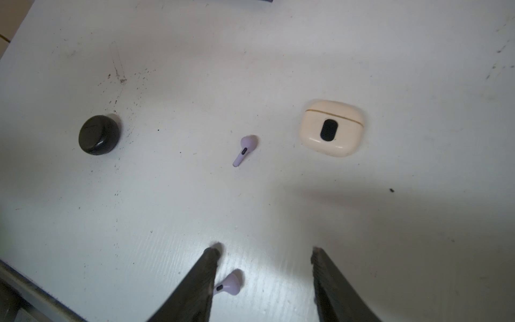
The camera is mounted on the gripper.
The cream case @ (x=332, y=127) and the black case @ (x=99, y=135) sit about 27 centimetres from each other.
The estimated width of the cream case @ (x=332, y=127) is 5 centimetres.
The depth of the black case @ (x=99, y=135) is 22 centimetres.
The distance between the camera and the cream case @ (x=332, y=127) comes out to 16 centimetres.
